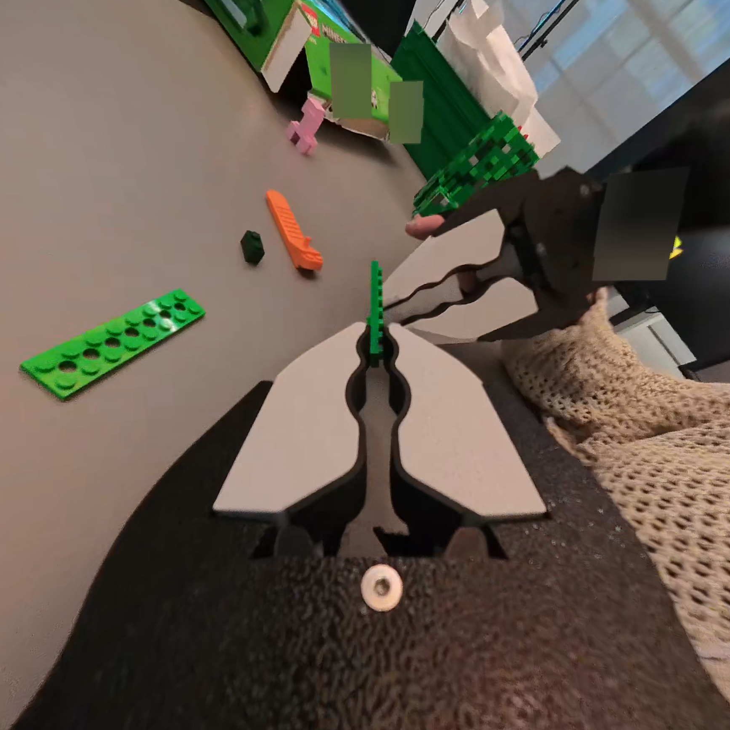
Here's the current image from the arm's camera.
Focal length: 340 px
deeper object, the point at (x=181, y=74) vs the point at (x=294, y=443):
point at (x=181, y=74)
direct distance the point at (x=401, y=192)–the point at (x=577, y=491) (inches):
18.4
closer to camera (the point at (x=726, y=317) vs the point at (x=401, y=192)):
point at (x=401, y=192)
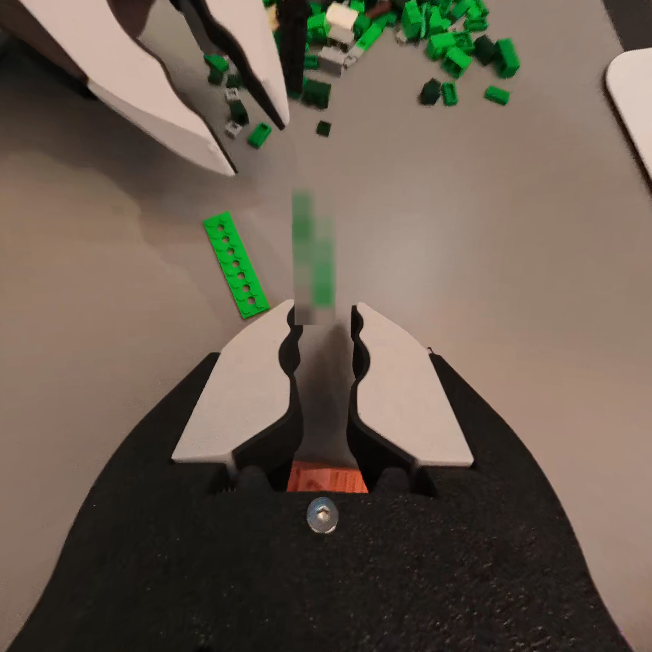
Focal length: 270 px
deeper object, the point at (x=568, y=270) vs the point at (x=645, y=30):
point at (x=645, y=30)
direct distance the point at (x=487, y=214)–the point at (x=515, y=109) (inches):
3.4
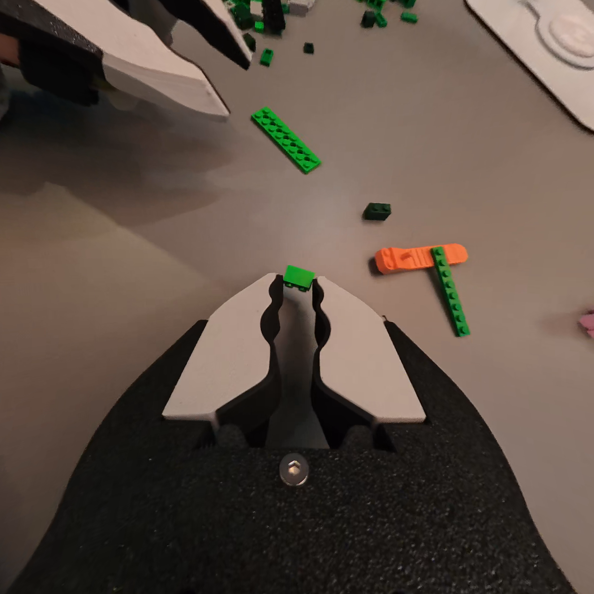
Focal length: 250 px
deeper object, the point at (x=350, y=152) vs the point at (x=87, y=210):
point at (x=350, y=152)
direct distance the point at (x=578, y=102)–the point at (x=87, y=210) (inches):
18.0
